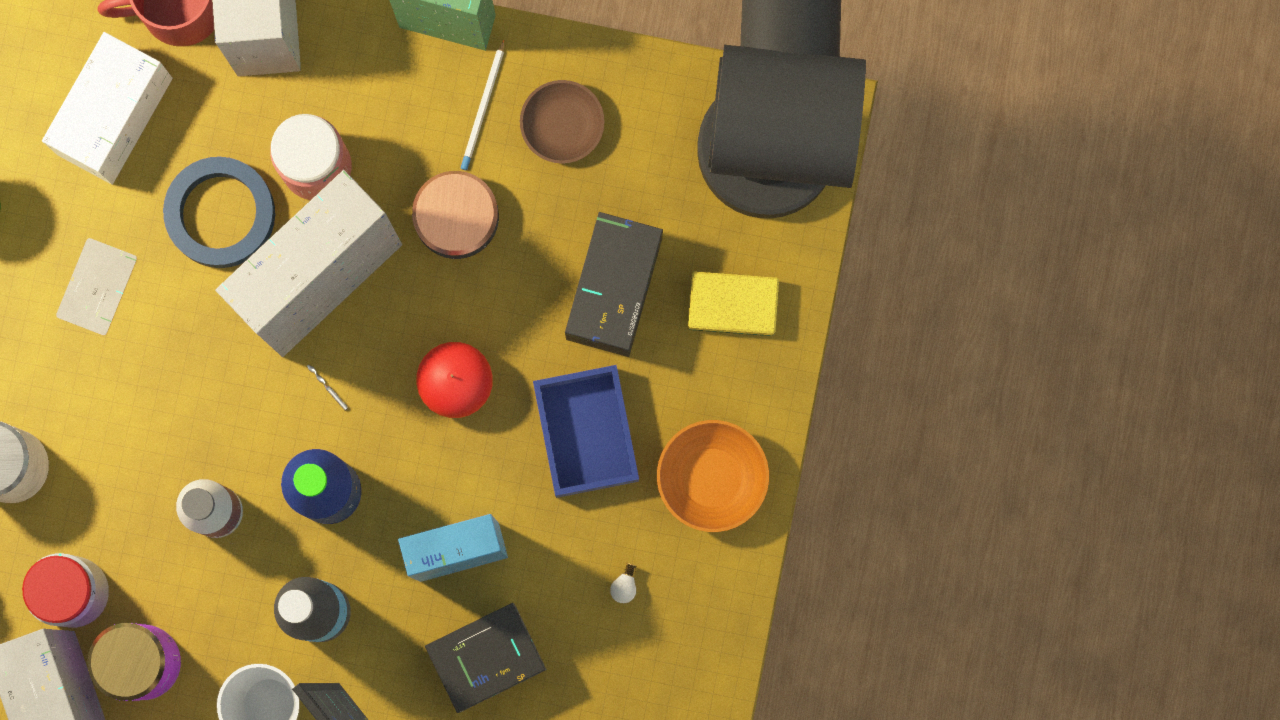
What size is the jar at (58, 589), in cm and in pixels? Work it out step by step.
Actual size ≈ 8.6 cm
Opposite edges: (23, 584), (107, 596)
Apparent size = √((107 - 23)² + (596 - 584)²) = 85 px
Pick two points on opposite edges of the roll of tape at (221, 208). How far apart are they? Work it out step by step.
Actual size ≈ 10.8 cm
Opposite edges: (180, 250), (257, 173)
Apparent size = √((257 - 180)² + (250 - 173)²) = 109 px
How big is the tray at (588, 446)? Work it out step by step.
Actual size ≈ 11.7 cm
Opposite edges: (574, 373), (597, 489)
Apparent size = √((597 - 574)² + (489 - 373)²) = 118 px
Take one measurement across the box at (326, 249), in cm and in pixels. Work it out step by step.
Actual size ≈ 16.3 cm
Opposite edges: (248, 324), (375, 204)
Apparent size = √((375 - 248)² + (324 - 204)²) = 175 px
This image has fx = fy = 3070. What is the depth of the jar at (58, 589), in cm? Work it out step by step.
Distance = focal length · actual size / apparent size = 3070 · 8.6 / 85 = 310.6 cm
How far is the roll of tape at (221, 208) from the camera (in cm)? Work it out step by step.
Distance = focal length · actual size / apparent size = 3070 · 10.8 / 109 = 304.2 cm
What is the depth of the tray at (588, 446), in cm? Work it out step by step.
Distance = focal length · actual size / apparent size = 3070 · 11.7 / 118 = 304.4 cm
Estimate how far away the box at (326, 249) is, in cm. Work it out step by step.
Distance = focal length · actual size / apparent size = 3070 · 16.3 / 175 = 285.9 cm
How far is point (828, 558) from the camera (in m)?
3.967
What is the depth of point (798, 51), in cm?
247.7
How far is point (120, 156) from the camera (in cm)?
305.6
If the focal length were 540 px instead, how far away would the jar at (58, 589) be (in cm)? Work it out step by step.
Distance = focal length · actual size / apparent size = 540 · 8.6 / 85 = 54.6 cm
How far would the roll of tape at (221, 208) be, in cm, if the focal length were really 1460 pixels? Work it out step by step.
Distance = focal length · actual size / apparent size = 1460 · 10.8 / 109 = 144.7 cm
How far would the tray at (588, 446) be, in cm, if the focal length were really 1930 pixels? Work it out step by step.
Distance = focal length · actual size / apparent size = 1930 · 11.7 / 118 = 191.4 cm
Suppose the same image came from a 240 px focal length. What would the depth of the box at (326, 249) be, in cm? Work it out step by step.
Distance = focal length · actual size / apparent size = 240 · 16.3 / 175 = 22.4 cm
